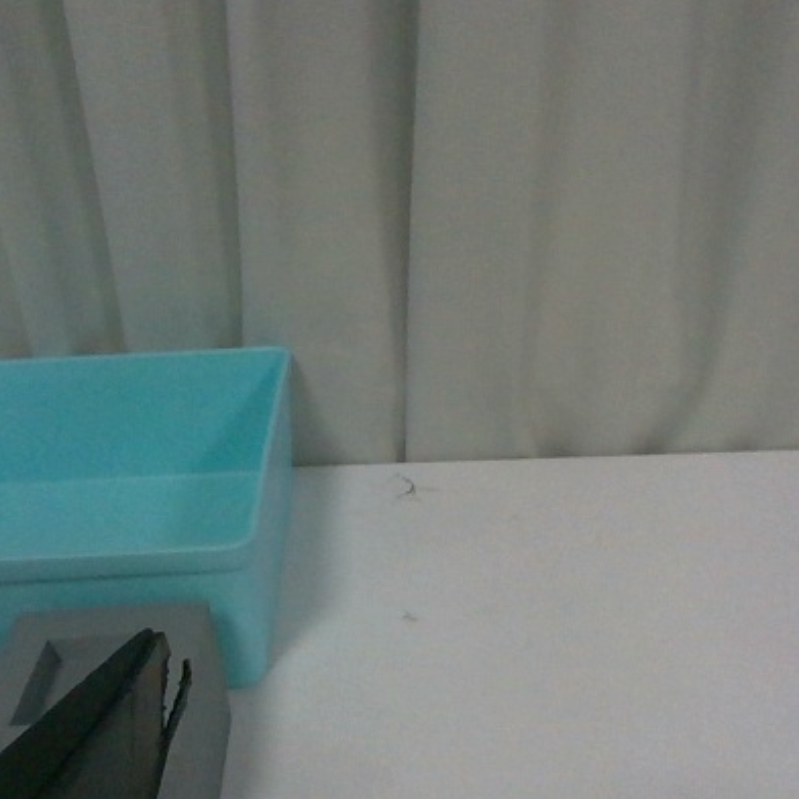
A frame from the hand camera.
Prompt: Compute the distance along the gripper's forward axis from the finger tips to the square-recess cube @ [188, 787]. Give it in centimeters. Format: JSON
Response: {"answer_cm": 14.0}

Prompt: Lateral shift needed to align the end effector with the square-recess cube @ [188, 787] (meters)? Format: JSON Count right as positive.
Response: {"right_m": -0.094}

